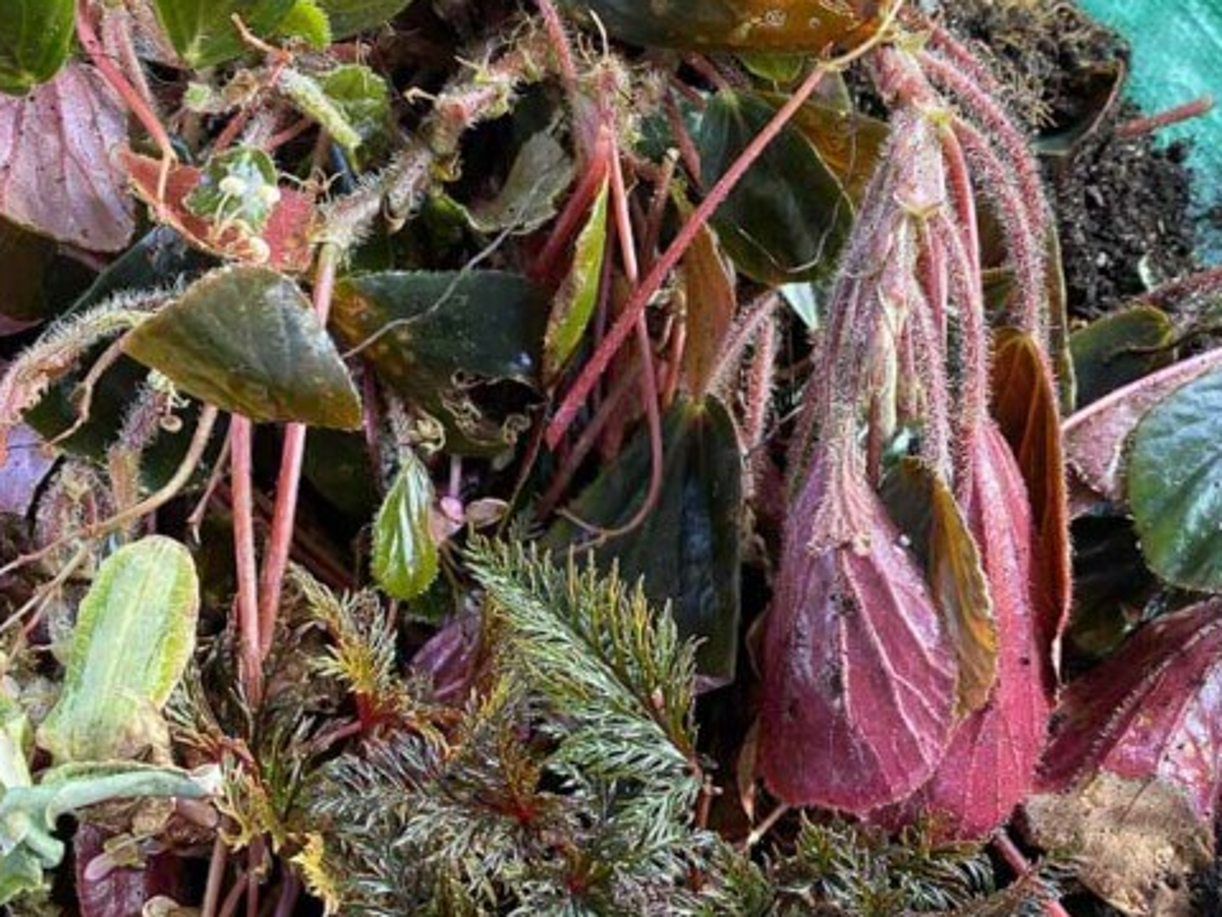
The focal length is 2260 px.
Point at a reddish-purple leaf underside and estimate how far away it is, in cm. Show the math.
Pixel: (1019, 663)
Opposite edges: (983, 836), (1009, 444)
Span in pixels = sqrt((1009 - 983)^2 + (836 - 444)^2) = 393 px
True span: about 9.2 cm
Distance from the camera = focal length * true span / span in pixels = 2260 * 9.2 / 393 = 52.9 cm
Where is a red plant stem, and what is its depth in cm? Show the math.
Pixel: (291, 480)
Opposite edges: (266, 643), (327, 245)
Span in pixels = sqrt((327 - 266)^2 + (643 - 245)^2) = 403 px
True span: about 9.1 cm
Distance from the camera = focal length * true span / span in pixels = 2260 * 9.1 / 403 = 51.0 cm
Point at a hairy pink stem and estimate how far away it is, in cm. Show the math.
Pixel: (673, 258)
Opposite edges: (546, 436), (815, 64)
Span in pixels = sqrt((815 - 546)^2 + (436 - 64)^2) = 459 px
True span: about 10.9 cm
Distance from the camera = focal length * true span / span in pixels = 2260 * 10.9 / 459 = 53.7 cm
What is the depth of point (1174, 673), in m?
0.575
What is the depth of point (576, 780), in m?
0.487
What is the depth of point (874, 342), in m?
0.518
